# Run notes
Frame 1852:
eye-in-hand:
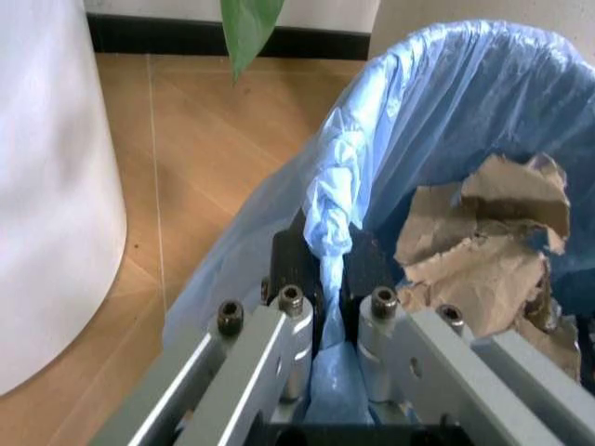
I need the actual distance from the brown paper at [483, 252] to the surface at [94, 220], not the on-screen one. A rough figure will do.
Approximately 40 cm.
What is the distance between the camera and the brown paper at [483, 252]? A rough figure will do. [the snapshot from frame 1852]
Approximately 20 cm.
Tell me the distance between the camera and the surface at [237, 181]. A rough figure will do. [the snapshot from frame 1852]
Close to 58 cm.
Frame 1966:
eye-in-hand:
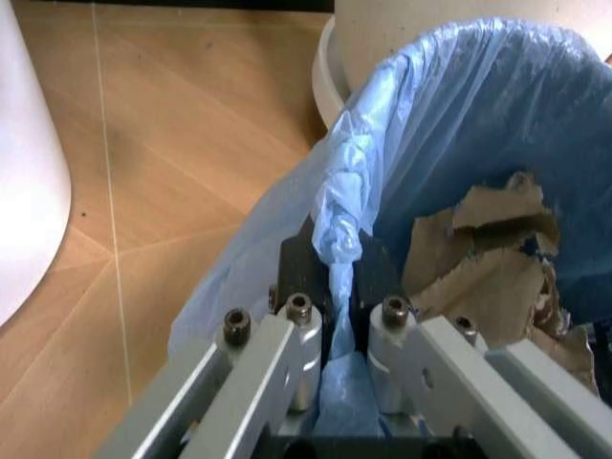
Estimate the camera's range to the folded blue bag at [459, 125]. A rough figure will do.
18 cm.
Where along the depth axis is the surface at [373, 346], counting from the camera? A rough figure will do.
It's about 9 cm away.
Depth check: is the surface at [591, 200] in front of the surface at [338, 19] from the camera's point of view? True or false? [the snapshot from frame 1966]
true
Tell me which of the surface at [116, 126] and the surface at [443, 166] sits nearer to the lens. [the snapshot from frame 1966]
The surface at [443, 166] is in front.
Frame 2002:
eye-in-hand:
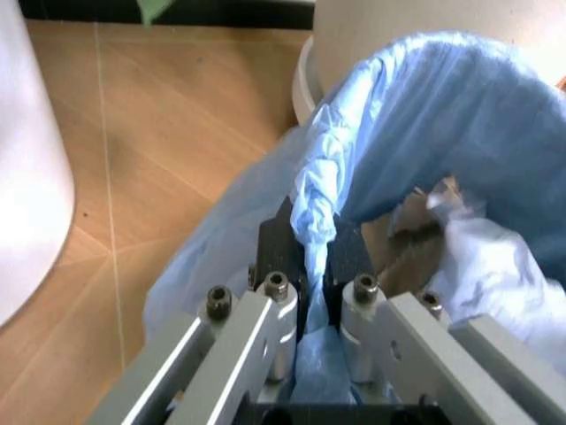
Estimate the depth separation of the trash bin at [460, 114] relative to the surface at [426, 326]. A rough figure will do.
The trash bin at [460, 114] sits 11 cm further back.
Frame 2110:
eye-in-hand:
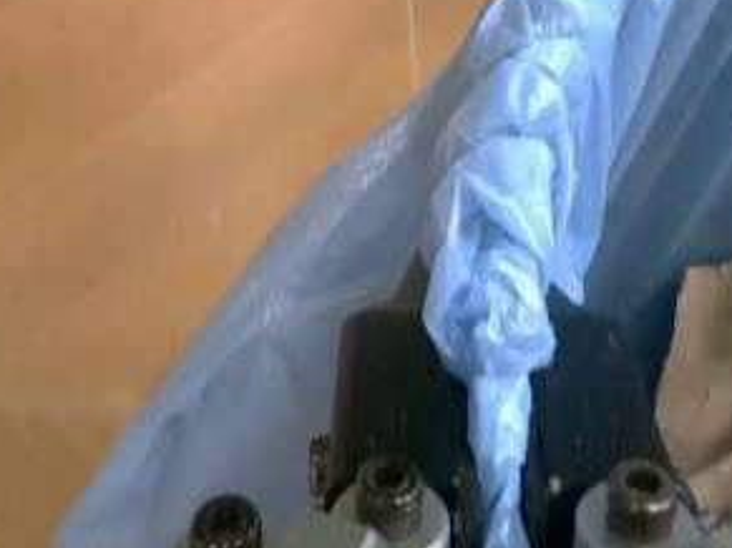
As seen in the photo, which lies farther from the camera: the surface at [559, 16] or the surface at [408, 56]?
The surface at [408, 56] is further.
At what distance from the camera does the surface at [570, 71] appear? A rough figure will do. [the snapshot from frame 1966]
That's 16 cm.
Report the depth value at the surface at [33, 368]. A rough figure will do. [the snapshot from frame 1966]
Approximately 36 cm.
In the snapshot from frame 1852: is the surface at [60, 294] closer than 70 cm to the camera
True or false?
true
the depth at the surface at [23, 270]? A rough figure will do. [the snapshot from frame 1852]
Maybe 28 cm.
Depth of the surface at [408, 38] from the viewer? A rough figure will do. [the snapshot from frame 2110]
70 cm, roughly.
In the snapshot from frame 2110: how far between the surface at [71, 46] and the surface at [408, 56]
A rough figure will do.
That's roughly 27 cm.
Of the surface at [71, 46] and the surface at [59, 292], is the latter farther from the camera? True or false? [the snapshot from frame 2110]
false
